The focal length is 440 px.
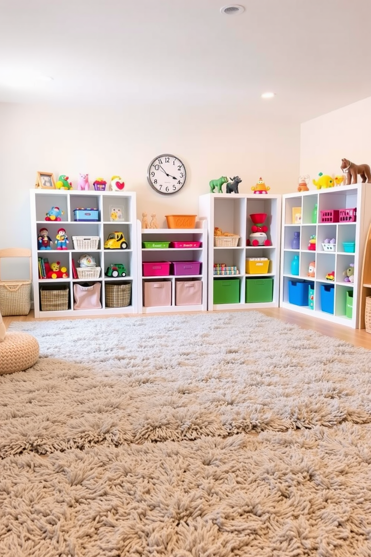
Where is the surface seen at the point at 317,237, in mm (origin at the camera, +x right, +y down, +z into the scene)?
(1335, -411, 4449)

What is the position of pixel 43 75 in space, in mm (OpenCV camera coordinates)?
(-1191, -1704, 3697)

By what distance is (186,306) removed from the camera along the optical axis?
479 centimetres

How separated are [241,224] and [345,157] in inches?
50.6

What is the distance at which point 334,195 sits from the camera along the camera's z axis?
4.50 meters

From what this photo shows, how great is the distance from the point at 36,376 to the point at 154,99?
10.2 ft

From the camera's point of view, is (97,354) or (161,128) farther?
(161,128)

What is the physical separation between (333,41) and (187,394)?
2.61 metres

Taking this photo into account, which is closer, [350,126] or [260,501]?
[260,501]

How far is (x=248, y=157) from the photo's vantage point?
523 centimetres

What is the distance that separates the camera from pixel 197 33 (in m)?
2.94

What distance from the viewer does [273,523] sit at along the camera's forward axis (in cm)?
127

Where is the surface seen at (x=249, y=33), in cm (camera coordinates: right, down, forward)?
(43, -164, 294)

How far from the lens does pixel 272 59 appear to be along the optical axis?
3.40 metres

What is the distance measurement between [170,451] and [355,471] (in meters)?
0.66

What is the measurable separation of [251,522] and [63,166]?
13.7ft

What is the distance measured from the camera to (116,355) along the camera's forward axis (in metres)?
2.88

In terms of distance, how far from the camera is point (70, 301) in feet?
15.1

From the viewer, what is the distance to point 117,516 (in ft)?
4.25

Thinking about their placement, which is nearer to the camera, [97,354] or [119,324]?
[97,354]

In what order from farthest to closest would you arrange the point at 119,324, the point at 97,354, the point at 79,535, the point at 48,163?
the point at 48,163
the point at 119,324
the point at 97,354
the point at 79,535

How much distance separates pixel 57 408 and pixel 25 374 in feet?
1.92

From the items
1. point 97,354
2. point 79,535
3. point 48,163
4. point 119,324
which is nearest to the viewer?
point 79,535
